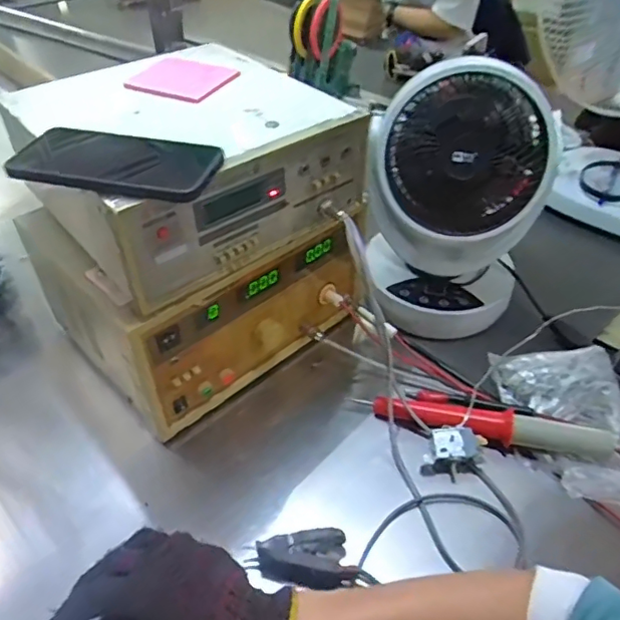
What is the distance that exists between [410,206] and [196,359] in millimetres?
349

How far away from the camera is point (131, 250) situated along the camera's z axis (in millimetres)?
449

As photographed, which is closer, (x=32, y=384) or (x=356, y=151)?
(x=356, y=151)

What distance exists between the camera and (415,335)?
0.752 m

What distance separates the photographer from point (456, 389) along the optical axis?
669mm

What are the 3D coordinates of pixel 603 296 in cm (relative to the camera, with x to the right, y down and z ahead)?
(50.8, -2.3, 96.6)

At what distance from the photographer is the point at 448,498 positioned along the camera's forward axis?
56.4 cm

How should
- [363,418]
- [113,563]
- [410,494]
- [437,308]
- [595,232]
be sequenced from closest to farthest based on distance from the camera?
[113,563]
[410,494]
[363,418]
[437,308]
[595,232]

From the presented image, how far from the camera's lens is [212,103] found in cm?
55.5

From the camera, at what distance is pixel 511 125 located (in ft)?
2.148

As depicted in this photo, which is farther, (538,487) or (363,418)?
(363,418)

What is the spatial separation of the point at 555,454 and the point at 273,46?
1.445m

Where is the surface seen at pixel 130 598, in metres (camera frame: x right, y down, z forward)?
(-0.129, 0.207, 0.402)

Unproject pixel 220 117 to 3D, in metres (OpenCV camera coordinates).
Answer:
(-0.086, -0.185, 0.538)

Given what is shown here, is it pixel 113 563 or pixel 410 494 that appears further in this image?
pixel 410 494

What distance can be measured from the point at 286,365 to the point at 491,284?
0.314m

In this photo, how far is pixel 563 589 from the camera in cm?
42.1

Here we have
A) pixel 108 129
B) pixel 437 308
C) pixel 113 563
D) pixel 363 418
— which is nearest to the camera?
pixel 113 563

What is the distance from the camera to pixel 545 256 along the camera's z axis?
0.974 meters

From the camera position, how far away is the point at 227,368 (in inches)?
24.81

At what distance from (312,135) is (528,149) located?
290 millimetres

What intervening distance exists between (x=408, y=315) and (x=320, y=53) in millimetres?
554

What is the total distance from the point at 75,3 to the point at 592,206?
6.210ft
